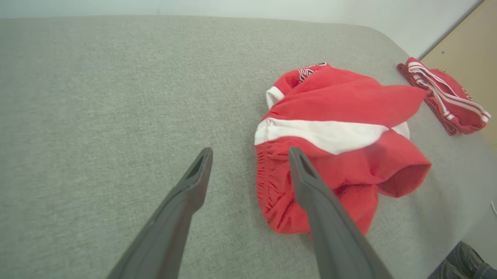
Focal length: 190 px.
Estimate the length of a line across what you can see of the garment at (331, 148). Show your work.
Physical span ≈ 15.1 cm
Edges: (255, 148), (418, 149)
Span in the image = √((418 − 255)² + (149 − 148)²) = 163 px
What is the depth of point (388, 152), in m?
0.159
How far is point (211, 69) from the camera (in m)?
0.236
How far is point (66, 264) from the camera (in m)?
0.117
